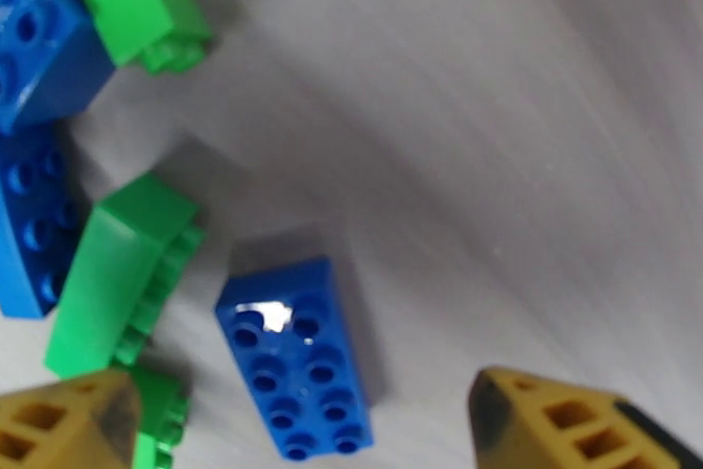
[request] An arrow drawn on the photo from the blue brick located at x=281, y=321 to the small green studded plastic brick located at x=139, y=241 points which way horizontally, right or left?
[reply] left
[request] From the viewpoint of someone looking out from the camera, is the small green studded plastic brick located at x=139, y=241 on their left or right?
[reply] left
